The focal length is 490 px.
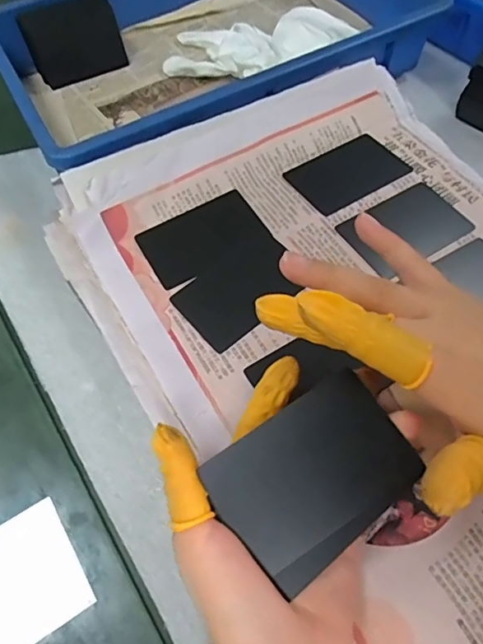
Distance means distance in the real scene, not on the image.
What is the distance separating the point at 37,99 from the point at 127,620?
452 millimetres

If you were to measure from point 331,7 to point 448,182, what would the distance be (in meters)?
0.29

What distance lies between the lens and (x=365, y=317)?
189 millimetres

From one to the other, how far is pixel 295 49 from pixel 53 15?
23.7 centimetres

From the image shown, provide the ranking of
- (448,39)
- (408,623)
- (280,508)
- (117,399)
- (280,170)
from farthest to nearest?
(448,39), (280,170), (117,399), (280,508), (408,623)

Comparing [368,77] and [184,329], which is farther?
[368,77]

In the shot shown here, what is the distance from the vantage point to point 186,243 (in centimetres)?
34.4

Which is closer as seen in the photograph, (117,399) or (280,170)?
(117,399)

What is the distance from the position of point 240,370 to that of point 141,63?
1.208 feet

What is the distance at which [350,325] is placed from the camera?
18.5 cm

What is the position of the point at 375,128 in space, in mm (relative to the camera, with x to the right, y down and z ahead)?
(107, -155, 396)

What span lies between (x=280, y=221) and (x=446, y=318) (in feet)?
0.53

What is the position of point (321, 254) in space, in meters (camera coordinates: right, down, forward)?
(0.054, -0.046, 0.334)

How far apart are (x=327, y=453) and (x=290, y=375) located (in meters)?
0.08

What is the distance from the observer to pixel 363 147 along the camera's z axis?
39.4 cm

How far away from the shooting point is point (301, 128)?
1.247ft

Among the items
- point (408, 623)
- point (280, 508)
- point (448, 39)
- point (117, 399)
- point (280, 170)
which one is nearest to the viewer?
point (408, 623)

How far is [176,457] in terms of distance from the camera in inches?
8.59

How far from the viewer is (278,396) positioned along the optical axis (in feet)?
0.80

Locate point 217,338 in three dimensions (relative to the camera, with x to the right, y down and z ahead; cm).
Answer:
(-1.6, 1.0, 30.8)

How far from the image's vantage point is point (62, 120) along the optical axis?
1.452 ft

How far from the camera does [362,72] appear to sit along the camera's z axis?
0.40m

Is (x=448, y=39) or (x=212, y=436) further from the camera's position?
(x=448, y=39)
